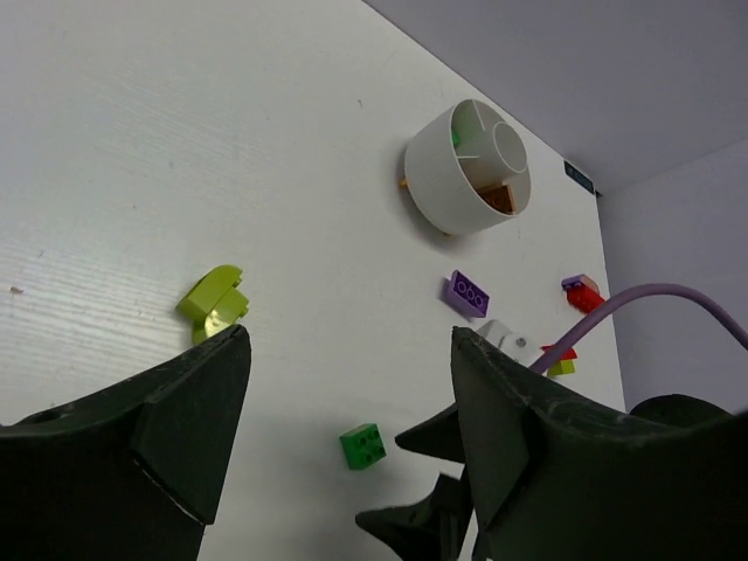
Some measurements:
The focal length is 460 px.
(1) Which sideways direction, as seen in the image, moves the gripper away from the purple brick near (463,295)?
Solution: left
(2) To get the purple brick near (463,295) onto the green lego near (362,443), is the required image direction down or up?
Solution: down
